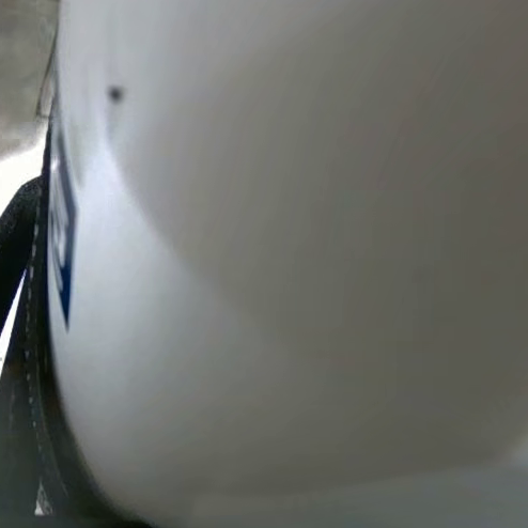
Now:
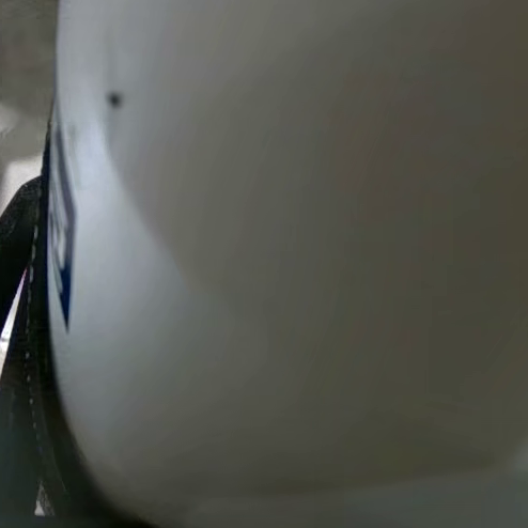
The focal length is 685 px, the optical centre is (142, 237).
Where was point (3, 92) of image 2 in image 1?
out of view
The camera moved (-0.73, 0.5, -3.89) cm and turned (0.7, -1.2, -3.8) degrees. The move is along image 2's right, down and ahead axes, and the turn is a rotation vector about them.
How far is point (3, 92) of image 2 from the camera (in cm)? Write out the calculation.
Match in image 1: out of view, so can't triangulate
Depth ≈ 71.4 cm
